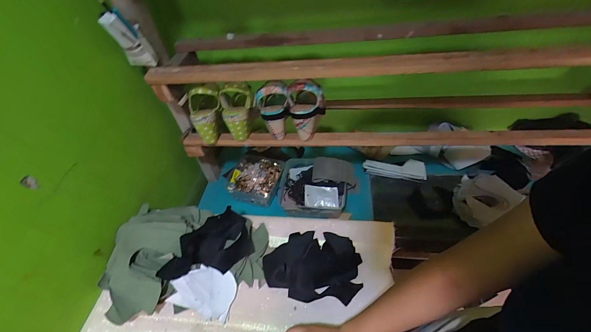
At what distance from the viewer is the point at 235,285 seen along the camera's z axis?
0.55 meters

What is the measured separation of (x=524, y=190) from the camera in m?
0.80

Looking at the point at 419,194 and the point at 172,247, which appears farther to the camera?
the point at 419,194

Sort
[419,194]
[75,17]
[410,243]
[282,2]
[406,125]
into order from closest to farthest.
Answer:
[75,17]
[282,2]
[410,243]
[419,194]
[406,125]

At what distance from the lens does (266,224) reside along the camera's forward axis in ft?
2.10

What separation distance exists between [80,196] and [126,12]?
1.318 feet

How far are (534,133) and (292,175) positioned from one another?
2.062ft

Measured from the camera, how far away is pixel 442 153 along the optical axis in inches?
35.83

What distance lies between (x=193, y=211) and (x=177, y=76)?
309mm

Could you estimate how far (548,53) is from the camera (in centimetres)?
46.4

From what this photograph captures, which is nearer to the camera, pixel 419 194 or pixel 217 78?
pixel 217 78

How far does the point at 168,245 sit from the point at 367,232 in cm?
44.2

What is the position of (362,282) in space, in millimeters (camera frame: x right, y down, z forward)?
(135, 236, 542)

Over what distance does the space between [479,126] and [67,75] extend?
123.4cm

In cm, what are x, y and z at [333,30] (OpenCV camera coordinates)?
(9.2, -32.9, 64.9)

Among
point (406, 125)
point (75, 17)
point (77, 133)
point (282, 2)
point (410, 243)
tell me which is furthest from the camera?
point (406, 125)

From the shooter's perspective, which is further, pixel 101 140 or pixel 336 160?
pixel 336 160

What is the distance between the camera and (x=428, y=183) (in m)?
0.85

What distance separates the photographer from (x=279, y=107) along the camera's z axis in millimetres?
645

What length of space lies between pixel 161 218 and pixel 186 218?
5.2 centimetres

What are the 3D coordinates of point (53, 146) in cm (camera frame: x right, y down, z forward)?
(-47.4, -3.8, 52.3)

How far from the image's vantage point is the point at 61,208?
52.3 cm

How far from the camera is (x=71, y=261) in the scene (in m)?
0.52
